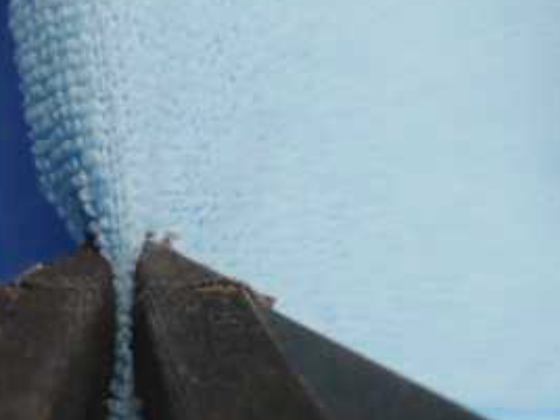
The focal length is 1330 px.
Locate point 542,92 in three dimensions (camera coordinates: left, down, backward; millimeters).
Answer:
(-45, -20, -239)

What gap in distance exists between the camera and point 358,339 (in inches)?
9.03

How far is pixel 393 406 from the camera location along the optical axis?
0.102 meters

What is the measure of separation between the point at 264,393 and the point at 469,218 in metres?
0.135

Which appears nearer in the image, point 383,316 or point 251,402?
point 251,402

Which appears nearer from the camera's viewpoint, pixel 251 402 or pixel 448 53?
pixel 251 402

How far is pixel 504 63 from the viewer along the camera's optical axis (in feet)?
0.780

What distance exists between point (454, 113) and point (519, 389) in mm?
49

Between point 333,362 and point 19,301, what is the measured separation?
0.034m

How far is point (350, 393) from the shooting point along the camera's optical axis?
0.106 m

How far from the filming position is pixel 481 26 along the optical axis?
0.237 meters

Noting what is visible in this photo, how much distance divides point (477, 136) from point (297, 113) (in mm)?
34

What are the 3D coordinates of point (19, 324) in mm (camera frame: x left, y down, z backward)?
(24, 11, -122)

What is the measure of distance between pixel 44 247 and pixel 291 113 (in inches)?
1.91

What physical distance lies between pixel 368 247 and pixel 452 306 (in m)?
0.018

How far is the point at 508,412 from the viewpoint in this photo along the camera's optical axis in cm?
23.8

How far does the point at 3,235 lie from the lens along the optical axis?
0.749 ft

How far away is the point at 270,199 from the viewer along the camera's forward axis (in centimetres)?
22.1

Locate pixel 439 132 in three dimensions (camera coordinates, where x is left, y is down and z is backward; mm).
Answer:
(-27, -13, -235)

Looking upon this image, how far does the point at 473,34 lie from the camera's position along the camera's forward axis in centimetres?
23.6
